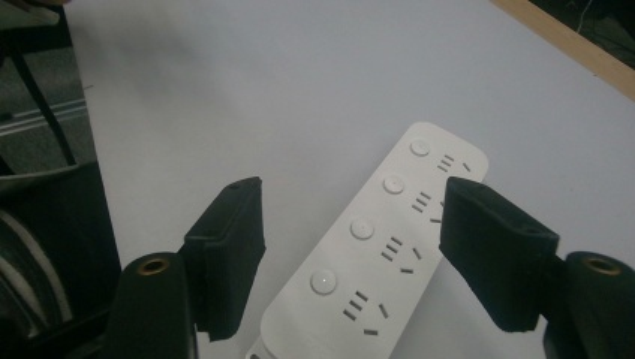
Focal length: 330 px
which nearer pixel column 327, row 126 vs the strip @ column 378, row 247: the strip @ column 378, row 247
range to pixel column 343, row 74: 34.5 cm
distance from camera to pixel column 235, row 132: 28.7 cm
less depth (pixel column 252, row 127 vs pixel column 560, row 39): pixel column 252, row 127
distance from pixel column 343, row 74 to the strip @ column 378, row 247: 21.0 cm
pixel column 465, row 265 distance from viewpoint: 9.0 cm
